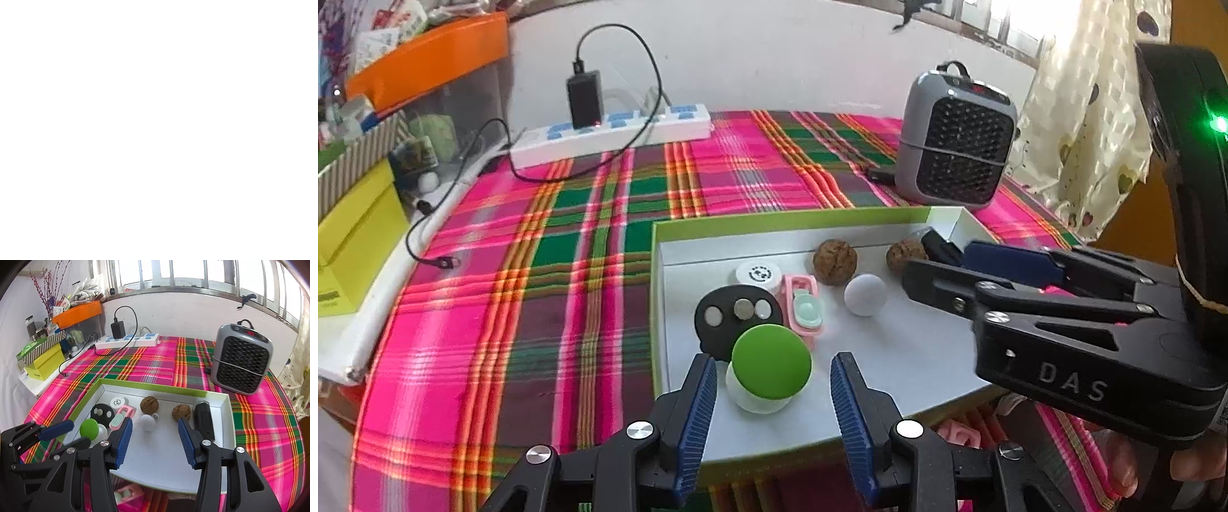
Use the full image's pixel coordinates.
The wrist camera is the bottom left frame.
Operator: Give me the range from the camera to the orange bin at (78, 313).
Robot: around 0.346 m
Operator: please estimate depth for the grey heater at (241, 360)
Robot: around 0.161 m
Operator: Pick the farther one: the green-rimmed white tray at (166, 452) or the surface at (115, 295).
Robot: the surface at (115, 295)
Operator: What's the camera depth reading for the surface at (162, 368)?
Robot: around 0.288 m
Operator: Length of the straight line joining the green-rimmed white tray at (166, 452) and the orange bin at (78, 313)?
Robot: around 0.566 m
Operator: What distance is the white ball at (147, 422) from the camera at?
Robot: around 0.160 m
